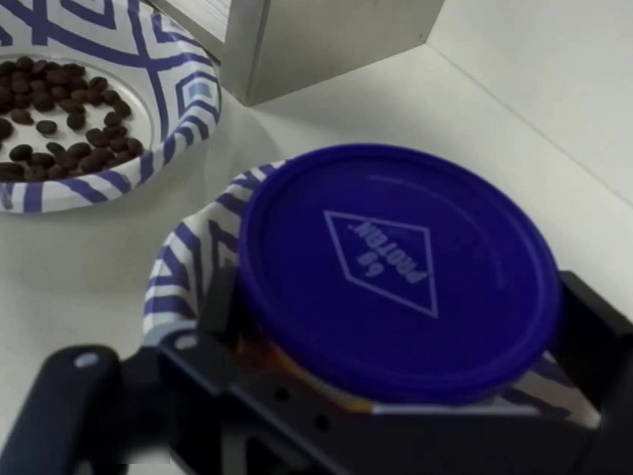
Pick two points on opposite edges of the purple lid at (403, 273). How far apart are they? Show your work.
Physical size ≈ 8.3 cm
Endpoints: (240, 273), (556, 273)
Size in pixels = 556 - 240 = 316 px
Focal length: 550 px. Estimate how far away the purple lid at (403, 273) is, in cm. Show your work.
Distance = focal length · physical size / size in pixels = 550 · 8.3 / 316 = 14.4 cm
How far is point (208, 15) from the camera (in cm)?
30.4
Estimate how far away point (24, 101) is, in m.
0.247
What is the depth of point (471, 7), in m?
0.352
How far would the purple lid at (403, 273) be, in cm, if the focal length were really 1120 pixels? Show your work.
Distance = focal length · physical size / size in pixels = 1120 · 8.3 / 316 = 29.4 cm
